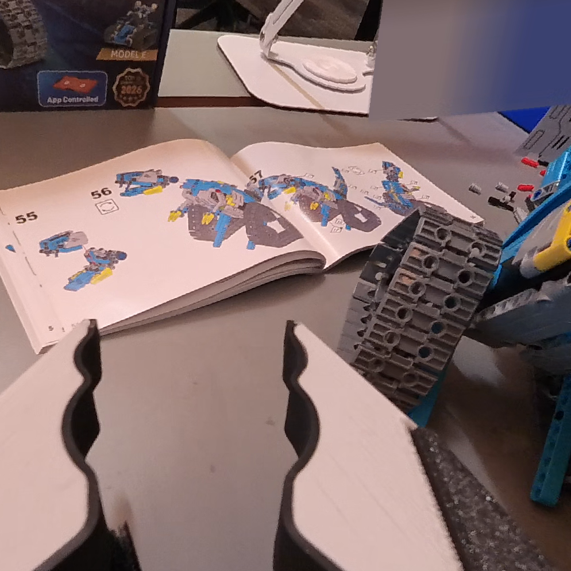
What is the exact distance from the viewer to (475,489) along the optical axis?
81 millimetres

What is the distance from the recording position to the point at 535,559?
69mm

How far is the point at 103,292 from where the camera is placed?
235 millimetres

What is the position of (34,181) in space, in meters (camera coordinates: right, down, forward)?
(-0.167, -0.066, 0.295)

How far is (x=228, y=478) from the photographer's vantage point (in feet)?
0.621

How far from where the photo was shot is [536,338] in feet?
0.758

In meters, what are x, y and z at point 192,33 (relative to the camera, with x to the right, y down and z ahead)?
(-0.116, -0.274, 0.570)

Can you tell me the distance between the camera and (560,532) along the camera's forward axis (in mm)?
229

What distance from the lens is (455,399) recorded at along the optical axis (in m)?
0.272

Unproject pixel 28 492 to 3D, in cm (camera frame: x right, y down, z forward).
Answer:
(-4.3, 3.4, 6.5)

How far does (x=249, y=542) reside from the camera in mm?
172

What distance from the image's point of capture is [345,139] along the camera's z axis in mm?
483

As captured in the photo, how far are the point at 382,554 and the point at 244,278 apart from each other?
0.213 metres

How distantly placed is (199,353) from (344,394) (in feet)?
0.480
